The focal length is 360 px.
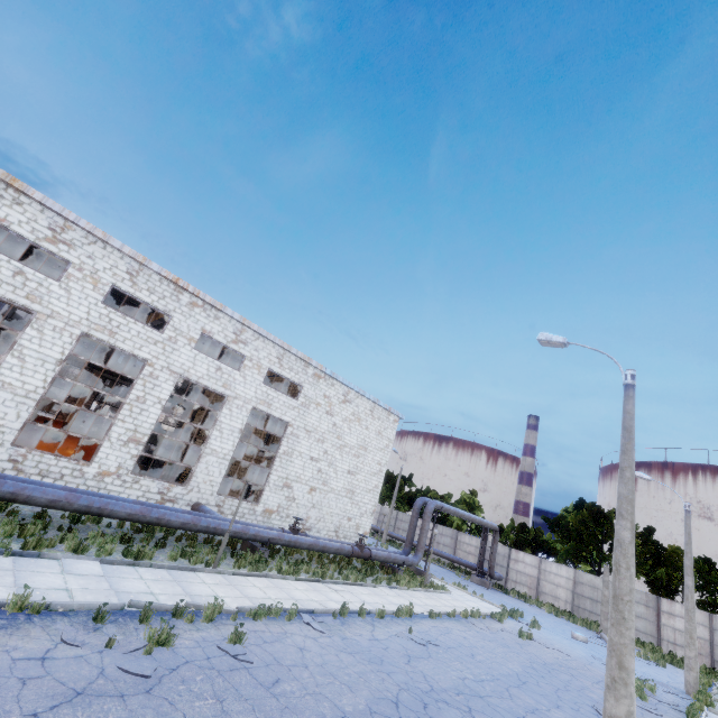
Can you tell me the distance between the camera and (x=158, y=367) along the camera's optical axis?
17.8m

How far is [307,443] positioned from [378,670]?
1528 centimetres

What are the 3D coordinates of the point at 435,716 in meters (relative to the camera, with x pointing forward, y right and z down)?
(8.13, 1.74, 8.09)

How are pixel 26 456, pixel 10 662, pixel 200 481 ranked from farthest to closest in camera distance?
pixel 200 481, pixel 26 456, pixel 10 662

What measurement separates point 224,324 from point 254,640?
15320 millimetres

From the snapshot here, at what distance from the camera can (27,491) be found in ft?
36.4

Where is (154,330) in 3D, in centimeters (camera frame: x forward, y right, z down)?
(1778, -1014, -142)

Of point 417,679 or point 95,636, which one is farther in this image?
point 417,679

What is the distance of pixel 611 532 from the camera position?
102 feet

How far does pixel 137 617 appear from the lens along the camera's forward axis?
27.0 feet

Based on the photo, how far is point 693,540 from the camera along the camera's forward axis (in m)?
71.2

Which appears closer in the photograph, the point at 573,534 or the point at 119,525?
the point at 119,525

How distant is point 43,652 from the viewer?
6152 mm

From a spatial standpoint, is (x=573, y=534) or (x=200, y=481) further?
(x=573, y=534)

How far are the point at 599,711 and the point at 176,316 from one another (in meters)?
22.8

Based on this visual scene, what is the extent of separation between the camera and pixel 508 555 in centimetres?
3616

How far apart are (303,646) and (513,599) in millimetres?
27862

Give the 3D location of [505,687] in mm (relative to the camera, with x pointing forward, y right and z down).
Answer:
(11070, 4515, 10119)

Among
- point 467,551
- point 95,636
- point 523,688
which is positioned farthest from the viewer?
point 467,551

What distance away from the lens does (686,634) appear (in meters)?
18.1

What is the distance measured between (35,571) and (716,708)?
27.6 metres

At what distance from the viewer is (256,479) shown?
2409 cm

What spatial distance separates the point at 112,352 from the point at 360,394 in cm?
2230
